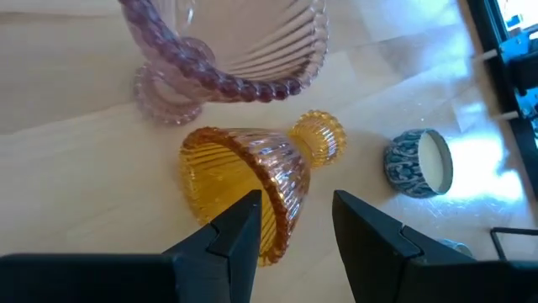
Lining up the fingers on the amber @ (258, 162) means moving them 1.5 cm to the left and 1.7 cm up.
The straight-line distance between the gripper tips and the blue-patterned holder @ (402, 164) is 15.7 cm.
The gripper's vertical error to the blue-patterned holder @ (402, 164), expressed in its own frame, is 3.1 cm down.
